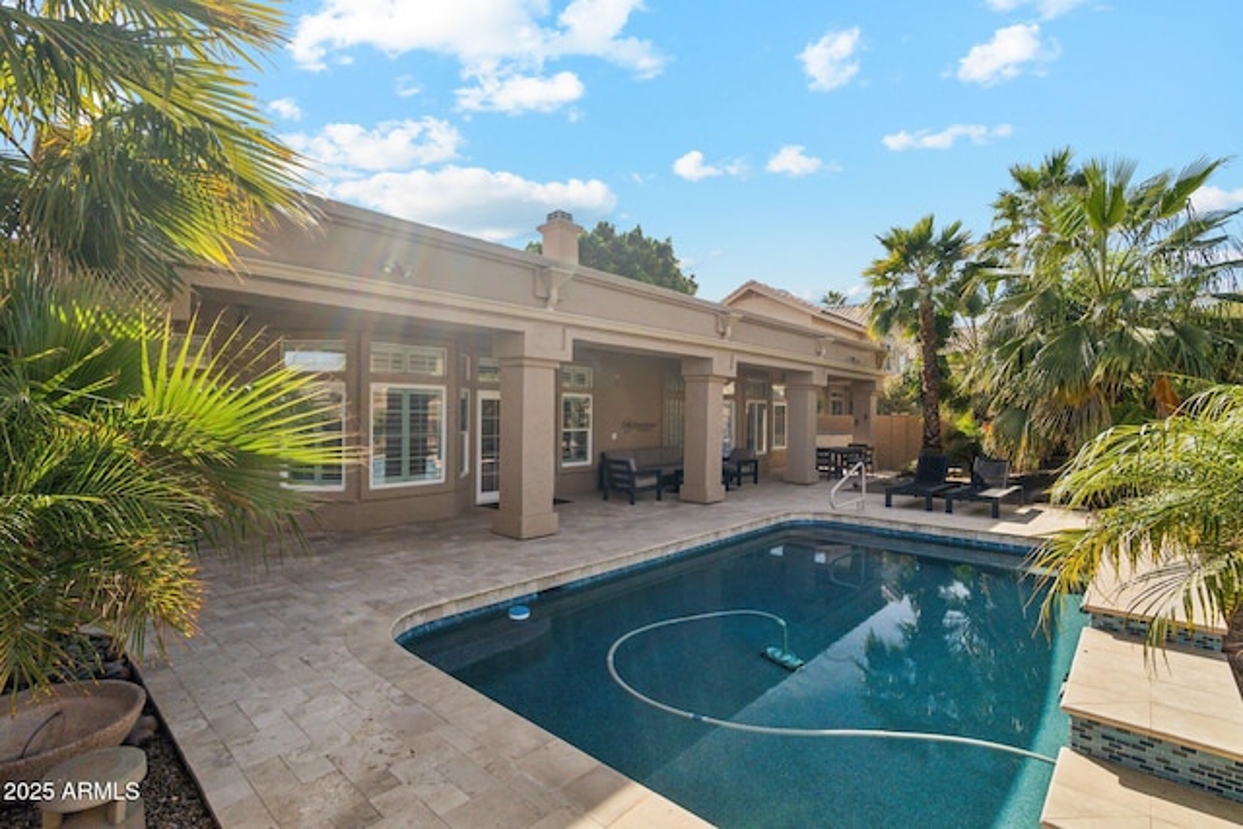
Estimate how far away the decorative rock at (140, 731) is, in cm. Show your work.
Endpoints: (152, 715), (132, 746)
Real size ≈ 23.6 cm
Size in pixels = √((152 - 132)² + (746 - 715)²) = 37 px
Focal length ≈ 580 px
Depth = focal length × real size / size in pixels = 580 × 23.6 / 37 = 369.9 cm
